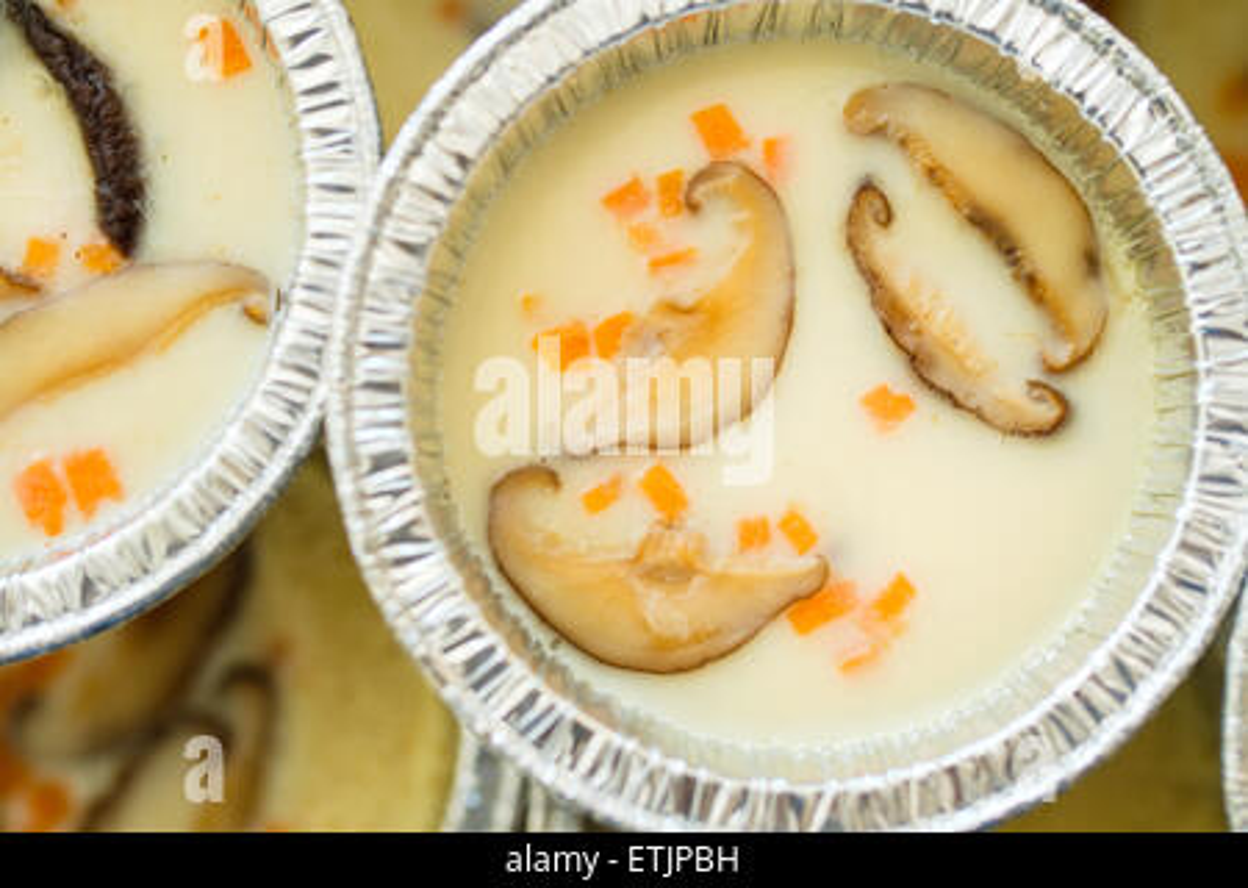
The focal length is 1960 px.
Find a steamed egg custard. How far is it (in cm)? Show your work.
Position in the image: (852, 417)
Opposite edges: (458, 273), (1130, 511)
Size in pixels = √((1130 − 458)² + (511 − 273)²) = 713 px
Actual size ≈ 7.2 cm
Distance from the camera = focal length × actual size / size in pixels = 1960 × 7.2 / 713 = 19.8 cm
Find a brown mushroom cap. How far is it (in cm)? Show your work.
Position in the image: (636, 584)
Opposite edges: (492, 542), (769, 620)
Size in pixels = √((769 − 492)² + (620 − 542)²) = 288 px
Actual size ≈ 2.8 cm
Distance from the camera = focal length × actual size / size in pixels = 1960 × 2.8 / 288 = 19.1 cm
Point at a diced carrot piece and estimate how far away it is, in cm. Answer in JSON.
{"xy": [42, 498], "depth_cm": 20.3}
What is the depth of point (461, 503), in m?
0.196
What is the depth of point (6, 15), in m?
0.211
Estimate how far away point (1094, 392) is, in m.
0.200
